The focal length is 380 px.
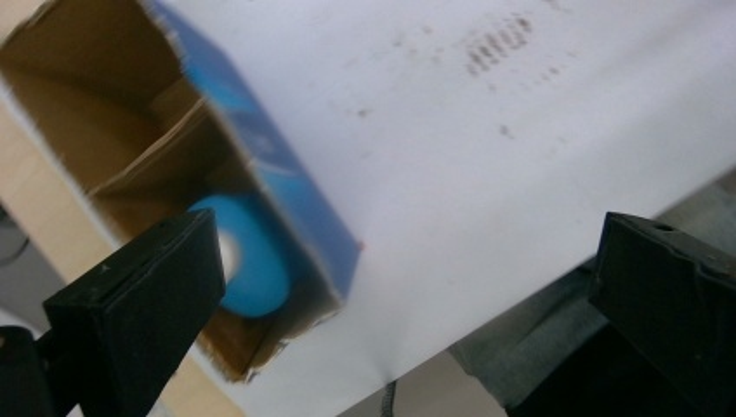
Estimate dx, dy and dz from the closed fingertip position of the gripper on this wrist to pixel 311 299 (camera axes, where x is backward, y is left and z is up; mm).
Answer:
(-157, 50, -58)

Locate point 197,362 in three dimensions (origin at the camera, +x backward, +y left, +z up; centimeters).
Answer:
(-43.7, 20.0, -17.9)

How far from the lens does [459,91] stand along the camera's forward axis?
14.80 inches

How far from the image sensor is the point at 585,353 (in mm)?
502

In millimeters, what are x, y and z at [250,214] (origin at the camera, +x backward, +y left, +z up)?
(-238, 74, -4)

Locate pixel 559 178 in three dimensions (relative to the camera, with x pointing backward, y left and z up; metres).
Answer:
(-0.384, -0.196, 0.032)

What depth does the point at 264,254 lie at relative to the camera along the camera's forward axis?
0.23 metres

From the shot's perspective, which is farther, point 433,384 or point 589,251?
point 433,384

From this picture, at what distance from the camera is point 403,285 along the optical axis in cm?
39.9

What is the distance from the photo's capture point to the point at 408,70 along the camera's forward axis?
37.5 centimetres

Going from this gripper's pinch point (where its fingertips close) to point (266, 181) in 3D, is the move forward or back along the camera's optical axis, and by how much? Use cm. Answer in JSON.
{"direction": "forward", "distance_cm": 11.5}

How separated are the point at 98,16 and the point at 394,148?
0.846 feet

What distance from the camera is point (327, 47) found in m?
0.37

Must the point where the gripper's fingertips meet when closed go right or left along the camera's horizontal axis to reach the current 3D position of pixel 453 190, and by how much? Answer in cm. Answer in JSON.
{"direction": "right", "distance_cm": 7.8}

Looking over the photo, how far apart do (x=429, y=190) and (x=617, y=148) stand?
0.19 metres

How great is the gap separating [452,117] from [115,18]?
0.955ft

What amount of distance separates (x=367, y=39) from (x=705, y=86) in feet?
1.11

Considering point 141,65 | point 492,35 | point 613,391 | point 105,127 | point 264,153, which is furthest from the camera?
point 613,391

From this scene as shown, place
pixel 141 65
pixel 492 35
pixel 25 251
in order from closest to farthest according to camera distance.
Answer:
pixel 141 65 → pixel 492 35 → pixel 25 251

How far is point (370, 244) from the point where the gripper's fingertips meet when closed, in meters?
0.28

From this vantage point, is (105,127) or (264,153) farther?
(105,127)

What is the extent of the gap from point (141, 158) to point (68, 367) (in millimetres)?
204

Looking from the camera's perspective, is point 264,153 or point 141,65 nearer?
point 264,153

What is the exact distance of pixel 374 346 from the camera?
40.8cm

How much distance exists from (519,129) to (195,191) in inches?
12.76

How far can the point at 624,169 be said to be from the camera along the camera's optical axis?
0.38 m

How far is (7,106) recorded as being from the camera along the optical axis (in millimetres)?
399
